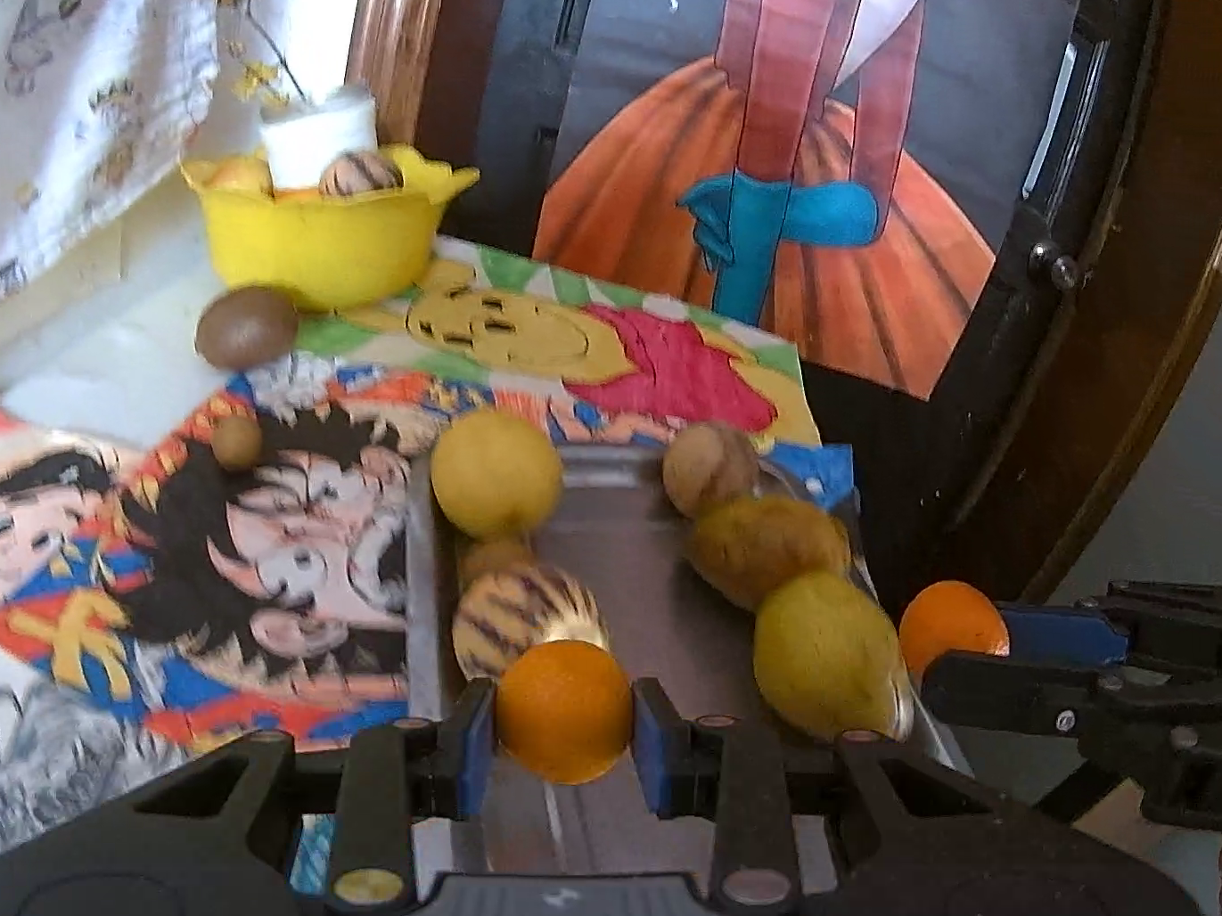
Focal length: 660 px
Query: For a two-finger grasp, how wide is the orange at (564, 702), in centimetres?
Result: ~3.1 centimetres
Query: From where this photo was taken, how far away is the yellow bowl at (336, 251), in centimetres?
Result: ~38.0 centimetres
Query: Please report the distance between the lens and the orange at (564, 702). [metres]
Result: ~0.134 metres
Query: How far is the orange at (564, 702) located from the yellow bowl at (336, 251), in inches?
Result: ~14.1 inches
